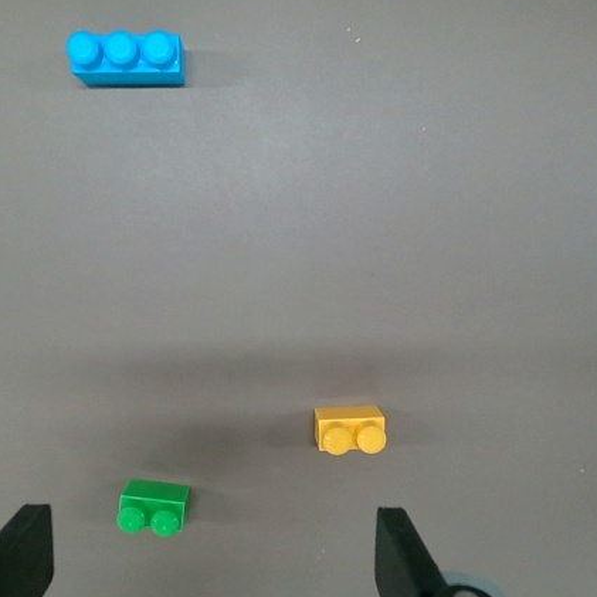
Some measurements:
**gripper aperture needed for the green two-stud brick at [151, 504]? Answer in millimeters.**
44 mm

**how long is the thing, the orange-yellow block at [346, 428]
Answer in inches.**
2.5 in

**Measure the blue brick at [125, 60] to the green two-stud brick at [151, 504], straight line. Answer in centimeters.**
40.2 cm

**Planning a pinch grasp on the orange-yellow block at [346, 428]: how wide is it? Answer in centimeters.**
4.1 cm

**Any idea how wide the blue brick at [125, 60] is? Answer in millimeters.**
47 mm

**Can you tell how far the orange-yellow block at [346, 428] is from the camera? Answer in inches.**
20.0 in

